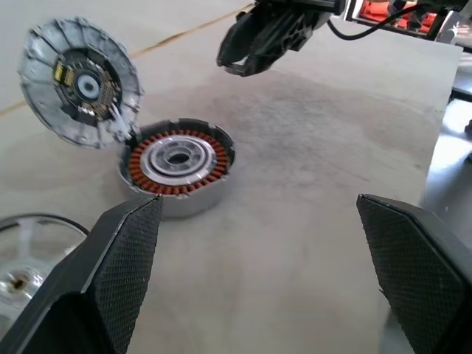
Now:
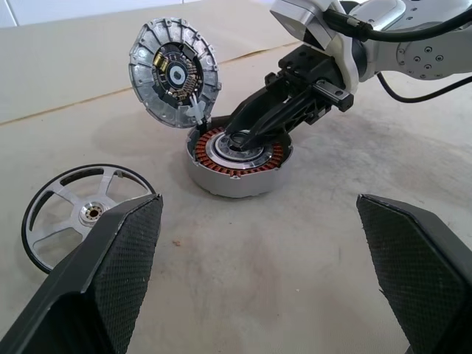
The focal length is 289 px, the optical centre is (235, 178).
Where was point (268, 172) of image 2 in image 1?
[218, 182]
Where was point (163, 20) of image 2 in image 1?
[54, 21]
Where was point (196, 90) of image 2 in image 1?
[115, 100]
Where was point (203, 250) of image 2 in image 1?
[163, 286]
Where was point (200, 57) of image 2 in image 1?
[111, 60]
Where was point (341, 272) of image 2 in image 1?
[310, 273]
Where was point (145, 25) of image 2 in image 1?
[31, 30]
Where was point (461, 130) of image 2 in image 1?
[383, 99]
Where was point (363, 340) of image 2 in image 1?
[344, 339]
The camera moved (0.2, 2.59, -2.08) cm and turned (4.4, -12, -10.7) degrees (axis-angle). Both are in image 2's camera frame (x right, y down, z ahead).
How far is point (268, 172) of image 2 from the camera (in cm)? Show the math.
Same point in image 1: (218, 182)
Lens distortion: small
With the camera's turn undone = (218, 182) rotated by (-4.4, 12, 10.7) degrees = (276, 207)
Shift in y = 207 - 172 = 35 px
Pixels from centre = 207 - 178 = 29 px
Depth = (focal length * move down - pixels from centre * move ahead) / shift = (289 * 2.59 - 29 * (-2.08)) / 35 = (748.51 - (-60.32)) / 35 = 808.83 / 35 = 23.1 cm
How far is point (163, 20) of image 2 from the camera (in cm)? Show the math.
Same point in image 1: (54, 21)
Lens distortion: small
With the camera's turn undone = (54, 21) rotated by (-4.4, 12, 10.7) degrees = (159, 39)
Shift in y = 39 - 20 = 19 px
Pixels from centre = 39 - 178 = -139 px
Depth = (focal length * move down - pixels from centre * move ahead) / shift = (289 * 2.59 - (-139) * (-2.08)) / 19 = (748.51 - 289.12) / 19 = 459.39 / 19 = 24.2 cm
